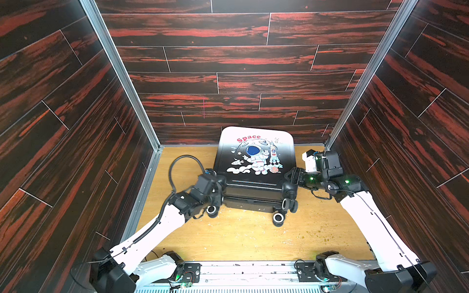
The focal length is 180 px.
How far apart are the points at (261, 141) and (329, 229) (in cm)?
54.1
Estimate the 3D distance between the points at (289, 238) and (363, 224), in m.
0.447
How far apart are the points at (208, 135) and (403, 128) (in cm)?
96.2
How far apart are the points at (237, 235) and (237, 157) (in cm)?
37.5
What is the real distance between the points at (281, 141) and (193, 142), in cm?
61.1
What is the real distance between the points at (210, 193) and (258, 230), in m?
0.398
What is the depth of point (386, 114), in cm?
78.3
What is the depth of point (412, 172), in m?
0.668
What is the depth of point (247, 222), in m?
0.898
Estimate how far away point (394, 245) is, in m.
0.402
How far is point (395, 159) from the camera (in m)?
0.737
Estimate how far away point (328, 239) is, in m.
0.843
